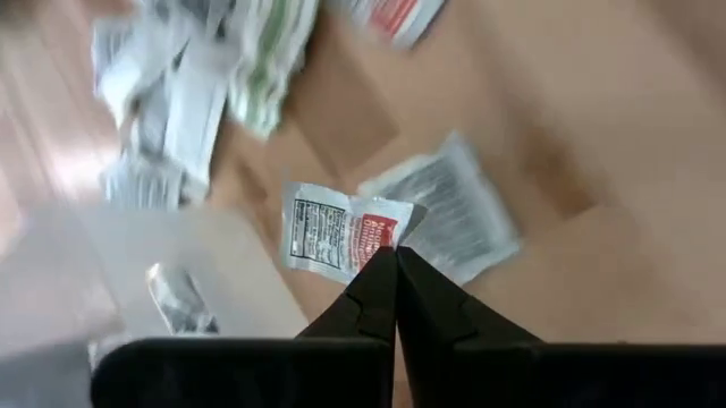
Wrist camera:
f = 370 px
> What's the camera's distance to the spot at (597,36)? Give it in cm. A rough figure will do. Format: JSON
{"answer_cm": 12}
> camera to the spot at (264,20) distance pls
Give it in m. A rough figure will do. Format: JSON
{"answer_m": 0.17}
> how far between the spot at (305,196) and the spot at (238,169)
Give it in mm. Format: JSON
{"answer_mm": 46}
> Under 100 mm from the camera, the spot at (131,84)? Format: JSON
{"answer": false}
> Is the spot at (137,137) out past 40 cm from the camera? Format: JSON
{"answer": false}
